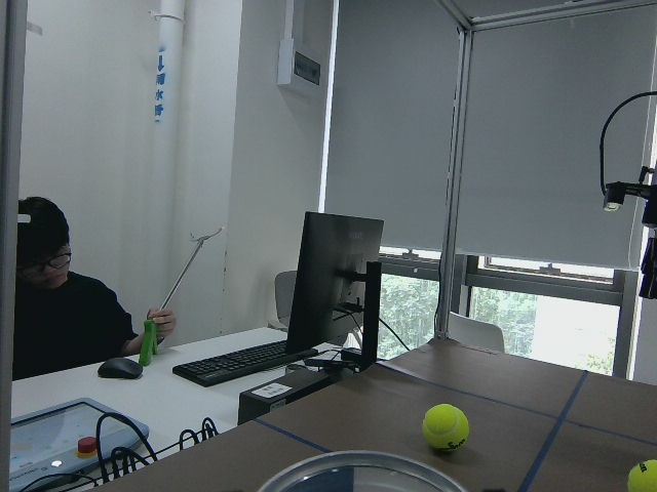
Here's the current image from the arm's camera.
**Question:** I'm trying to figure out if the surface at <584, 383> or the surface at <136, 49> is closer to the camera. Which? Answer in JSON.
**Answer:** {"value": "surface at <584, 383>"}

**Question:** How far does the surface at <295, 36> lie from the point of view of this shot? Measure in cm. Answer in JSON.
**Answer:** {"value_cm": 267}

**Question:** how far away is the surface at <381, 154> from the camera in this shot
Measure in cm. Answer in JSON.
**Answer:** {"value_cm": 289}

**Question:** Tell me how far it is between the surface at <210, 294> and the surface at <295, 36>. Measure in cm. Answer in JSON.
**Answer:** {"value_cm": 150}

